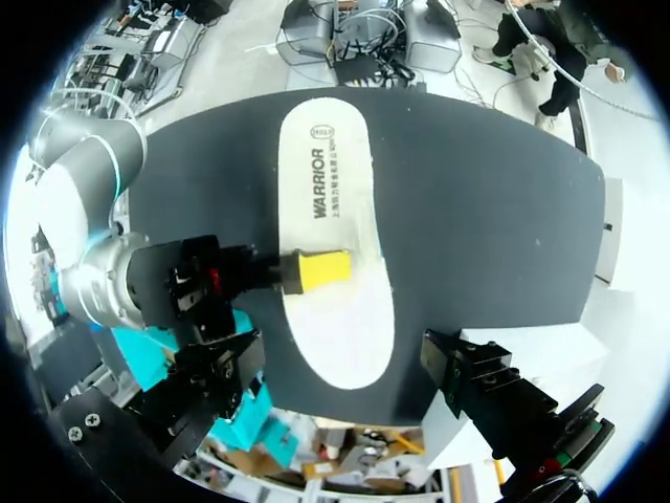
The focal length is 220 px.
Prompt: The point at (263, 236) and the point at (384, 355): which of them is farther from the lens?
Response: the point at (263, 236)

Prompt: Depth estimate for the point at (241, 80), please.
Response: 89.9 cm

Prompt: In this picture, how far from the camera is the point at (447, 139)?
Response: 26.0 cm

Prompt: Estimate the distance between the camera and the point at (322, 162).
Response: 14.6 cm

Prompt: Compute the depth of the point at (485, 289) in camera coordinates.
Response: 30.6 cm

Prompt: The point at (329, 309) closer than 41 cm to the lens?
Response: yes

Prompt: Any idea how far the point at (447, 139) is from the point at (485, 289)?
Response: 24.2 cm

